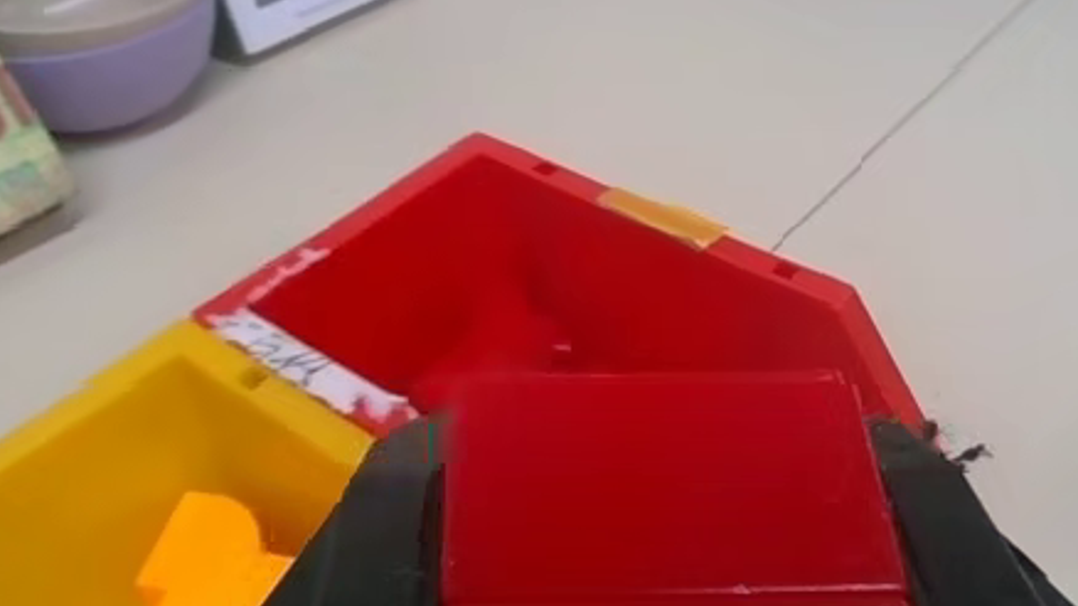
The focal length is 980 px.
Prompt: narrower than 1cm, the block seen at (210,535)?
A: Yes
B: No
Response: B

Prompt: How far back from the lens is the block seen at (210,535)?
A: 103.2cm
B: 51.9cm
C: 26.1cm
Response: C

